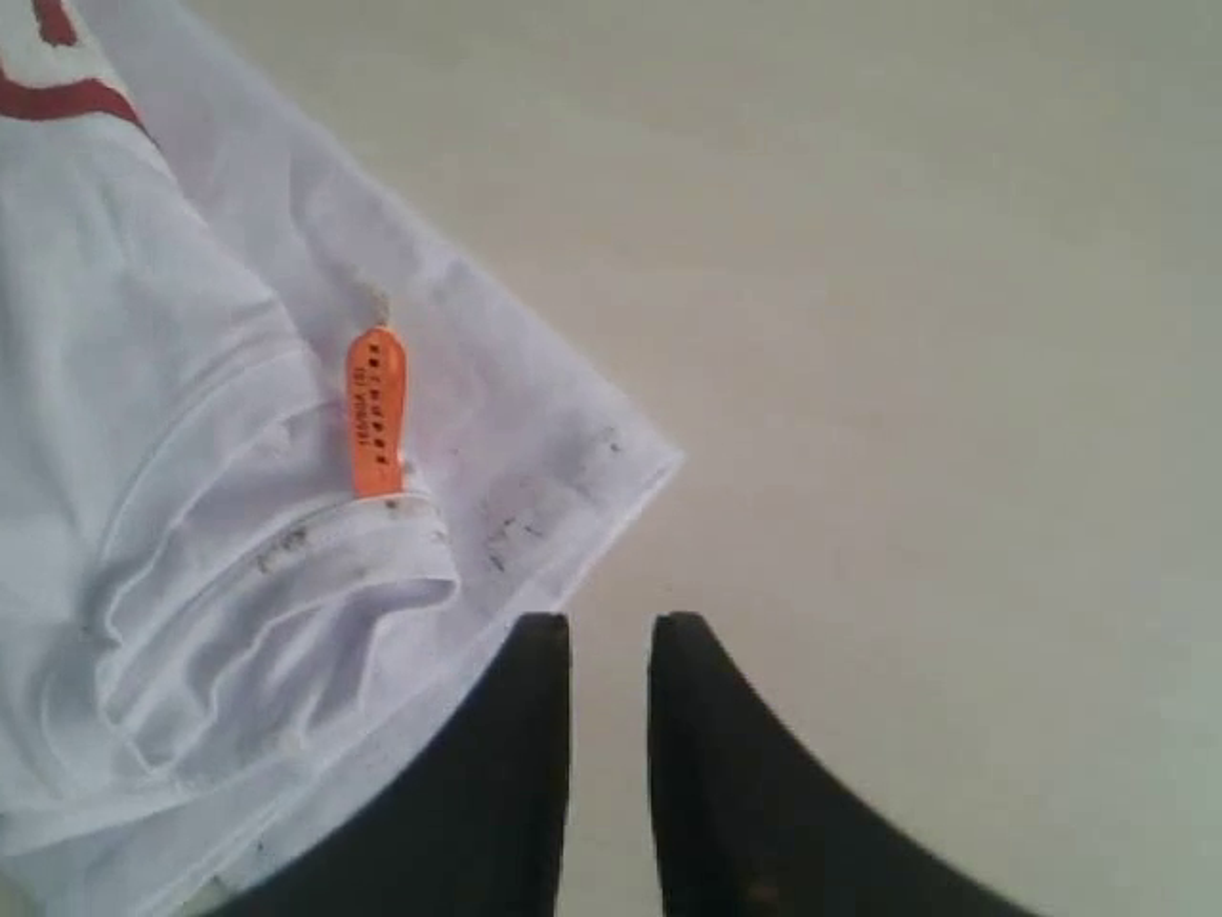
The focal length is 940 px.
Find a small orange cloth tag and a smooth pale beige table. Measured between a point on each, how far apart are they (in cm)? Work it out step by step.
Small orange cloth tag: pixel (377, 409), depth ≈ 29.3 cm
Smooth pale beige table: pixel (917, 287), depth ≈ 30.3 cm
Difference in the image plane ≈ 17.5 cm
Depth difference = 30.3 − 29.3 = 1.0 cm
Total distance = √(difference in the image plane² + depth difference²) = √(17.5² + 1.0²) = 17.5 cm
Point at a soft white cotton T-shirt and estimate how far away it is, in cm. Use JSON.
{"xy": [212, 575], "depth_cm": 27.3}
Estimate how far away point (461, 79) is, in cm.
32.4
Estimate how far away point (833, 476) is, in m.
0.297
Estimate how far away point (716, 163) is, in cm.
31.3
